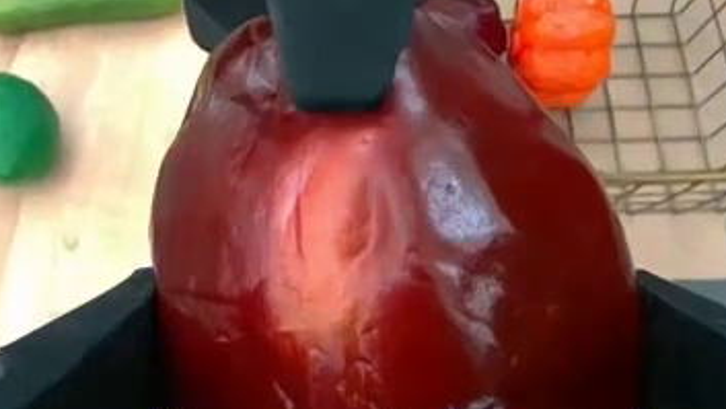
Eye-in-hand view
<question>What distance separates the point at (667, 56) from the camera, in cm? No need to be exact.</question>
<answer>Its depth is about 48 cm.</answer>
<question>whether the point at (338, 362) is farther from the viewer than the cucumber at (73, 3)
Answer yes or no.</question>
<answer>No</answer>
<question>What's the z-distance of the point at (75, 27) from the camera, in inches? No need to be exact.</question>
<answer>I'd say 20 in.</answer>
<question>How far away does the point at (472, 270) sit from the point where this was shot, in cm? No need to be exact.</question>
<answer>Estimated at 8 cm.</answer>
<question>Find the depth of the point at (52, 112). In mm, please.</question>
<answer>Approximately 439 mm.</answer>
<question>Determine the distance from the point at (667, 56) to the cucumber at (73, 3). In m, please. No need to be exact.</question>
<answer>I'd say 0.44 m.</answer>
